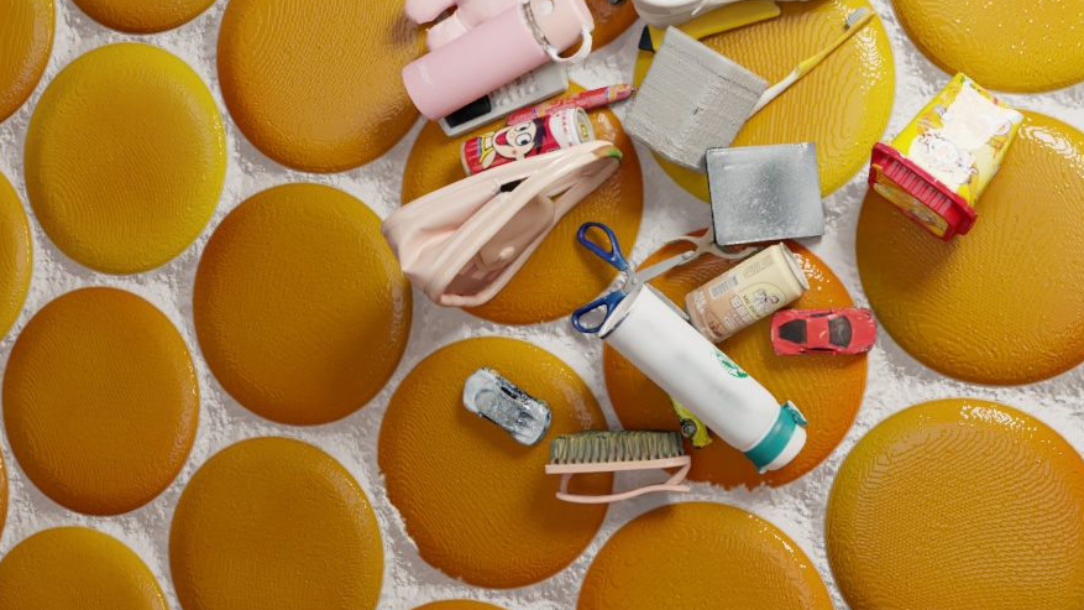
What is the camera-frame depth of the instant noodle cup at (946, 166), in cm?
107.2
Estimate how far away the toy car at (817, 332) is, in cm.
113.0
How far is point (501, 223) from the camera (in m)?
1.083
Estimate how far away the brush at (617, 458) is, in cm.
115.7
